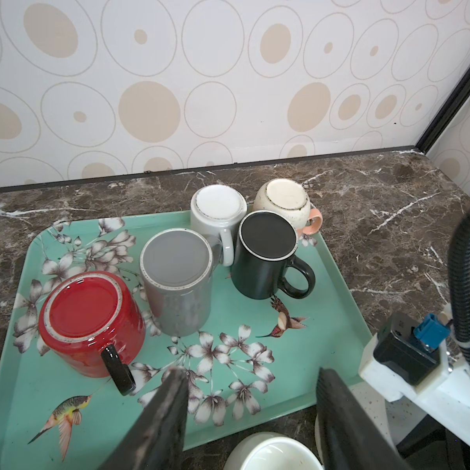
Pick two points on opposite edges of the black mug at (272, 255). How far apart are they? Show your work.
True size ~ 11.1 cm
Edge pixels: (272, 211), (273, 294)
Apparent size = sqrt((273 - 272)**2 + (294 - 211)**2) = 83 px
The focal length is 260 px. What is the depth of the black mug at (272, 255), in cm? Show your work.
Depth = focal length * true size / apparent size = 260 * 11.1 / 83 = 34.8 cm
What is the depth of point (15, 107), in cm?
39.6
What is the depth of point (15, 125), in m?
0.41
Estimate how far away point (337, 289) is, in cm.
42.5
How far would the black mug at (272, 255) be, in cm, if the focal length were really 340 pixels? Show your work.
Depth = focal length * true size / apparent size = 340 * 11.1 / 83 = 45.5 cm
